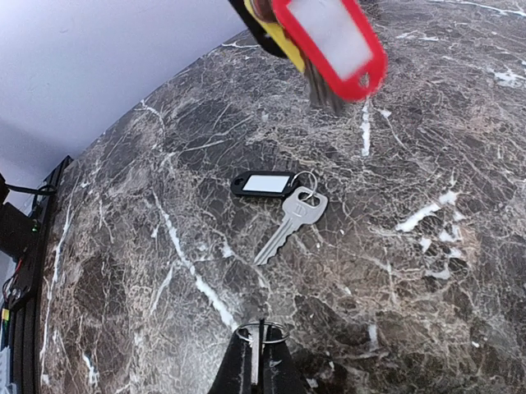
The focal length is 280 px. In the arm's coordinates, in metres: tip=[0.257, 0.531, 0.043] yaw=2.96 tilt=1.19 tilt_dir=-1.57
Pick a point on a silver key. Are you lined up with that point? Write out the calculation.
Silver key: at (300, 213)
Spot straight below the gripper: (284, 351)
Gap right in the picture ≈ 0.014 m
Gap up in the picture ≈ 0.073 m
Picture right, in the arm's axes = (cos(yaw), sin(yaw)) = (cos(2.96), sin(2.96)) = (-0.984, 0.181)
Picture up, in the arm's axes = (-sin(yaw), cos(yaw)) = (-0.181, -0.984)
Move = gap right × picture right + gap up × picture up = 0.014 × (-0.984, 0.181) + 0.073 × (-0.181, -0.984) = (-0.027, -0.069) m
Goal = tip + move = (0.257, 0.531) + (-0.027, -0.069) = (0.230, 0.462) m
Distance to move = √((-0.027)² + (-0.069)²) = 0.074 m
Lined up (within 0.02 m)? 0.074 ≥ 0.02, so no
